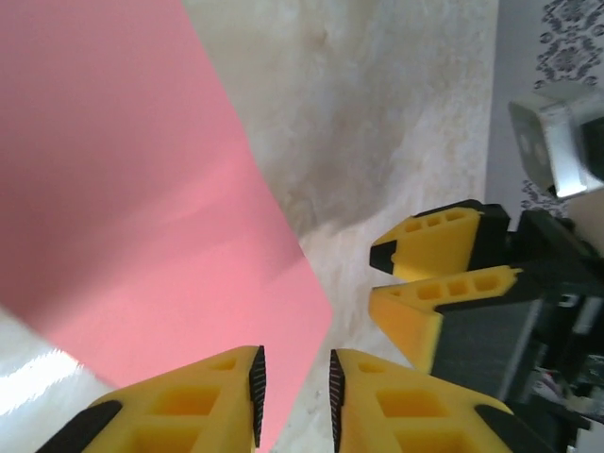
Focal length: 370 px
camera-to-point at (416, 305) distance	6.1 inches
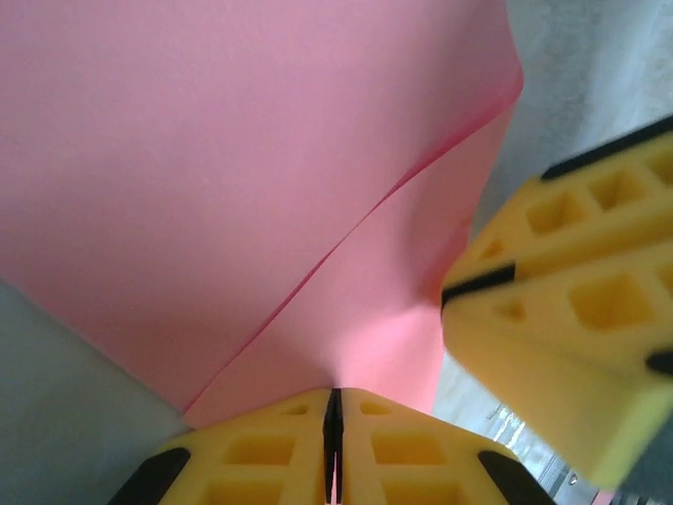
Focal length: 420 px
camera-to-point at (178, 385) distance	2.6 inches
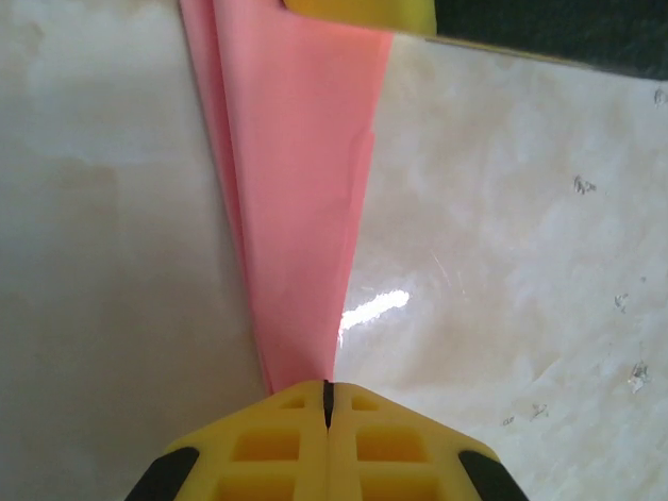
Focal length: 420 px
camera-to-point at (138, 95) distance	3.2 inches
